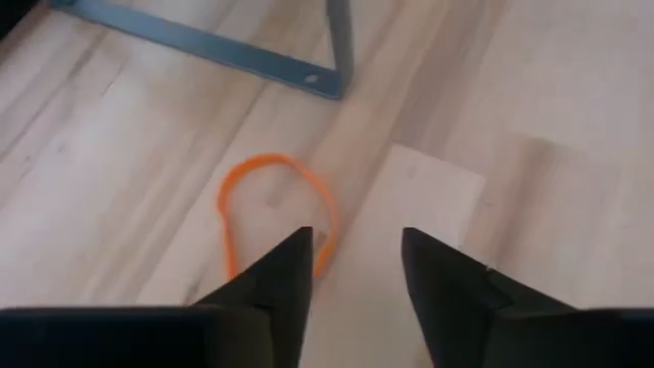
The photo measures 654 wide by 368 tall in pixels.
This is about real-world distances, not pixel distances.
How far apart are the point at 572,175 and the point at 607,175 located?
1.3 centimetres

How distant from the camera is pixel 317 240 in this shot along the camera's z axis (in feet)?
0.460

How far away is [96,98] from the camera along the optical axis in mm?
183

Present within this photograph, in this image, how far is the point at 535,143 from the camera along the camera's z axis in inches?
5.59

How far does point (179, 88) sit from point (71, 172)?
70mm

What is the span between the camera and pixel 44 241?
15.8cm

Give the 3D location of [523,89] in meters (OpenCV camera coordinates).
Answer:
(0.089, -0.045, 0.151)

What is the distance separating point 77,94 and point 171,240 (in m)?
0.111

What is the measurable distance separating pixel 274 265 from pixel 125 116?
14.9 cm

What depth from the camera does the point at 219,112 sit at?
0.554 ft

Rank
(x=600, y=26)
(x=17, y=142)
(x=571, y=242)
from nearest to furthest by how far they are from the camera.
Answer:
(x=571, y=242) < (x=600, y=26) < (x=17, y=142)

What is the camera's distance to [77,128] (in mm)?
178

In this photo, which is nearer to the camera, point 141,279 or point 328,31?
point 141,279

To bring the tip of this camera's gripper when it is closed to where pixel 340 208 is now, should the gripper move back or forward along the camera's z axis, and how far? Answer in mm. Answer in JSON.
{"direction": "forward", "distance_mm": 34}

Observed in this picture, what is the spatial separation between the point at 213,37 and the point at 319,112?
0.081 metres

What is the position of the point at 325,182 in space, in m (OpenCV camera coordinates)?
(-0.002, -0.002, 0.149)

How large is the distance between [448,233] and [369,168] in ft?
0.142

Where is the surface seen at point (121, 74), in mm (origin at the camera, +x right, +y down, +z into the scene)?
(-119, -64, 186)

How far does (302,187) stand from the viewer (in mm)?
149

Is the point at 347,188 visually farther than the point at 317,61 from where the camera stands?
No

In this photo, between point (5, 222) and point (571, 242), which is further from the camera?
point (5, 222)

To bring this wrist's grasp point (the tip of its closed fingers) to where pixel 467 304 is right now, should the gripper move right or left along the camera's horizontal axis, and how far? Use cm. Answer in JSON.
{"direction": "right", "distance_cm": 1.7}

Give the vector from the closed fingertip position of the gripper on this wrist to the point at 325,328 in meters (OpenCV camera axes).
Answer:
(-0.012, 0.036, 0.019)

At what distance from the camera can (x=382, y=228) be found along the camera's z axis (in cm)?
13.9

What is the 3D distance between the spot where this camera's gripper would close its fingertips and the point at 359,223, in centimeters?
3.2

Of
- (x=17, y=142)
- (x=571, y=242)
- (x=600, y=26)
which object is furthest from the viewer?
(x=17, y=142)

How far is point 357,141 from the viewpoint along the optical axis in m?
0.153
